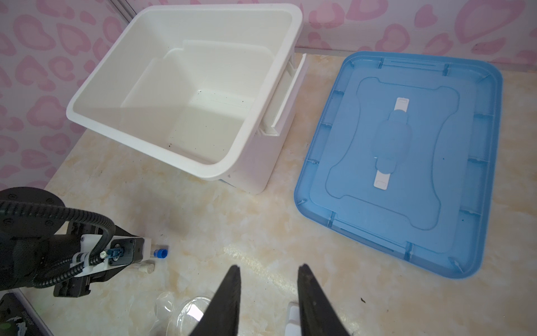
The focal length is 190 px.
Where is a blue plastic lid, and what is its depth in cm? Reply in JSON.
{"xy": [396, 180], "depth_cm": 29.1}
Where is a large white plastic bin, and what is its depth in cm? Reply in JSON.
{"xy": [189, 91], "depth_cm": 46.8}
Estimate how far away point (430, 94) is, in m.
0.324
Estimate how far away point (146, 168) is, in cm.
44.5
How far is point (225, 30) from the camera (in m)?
0.309
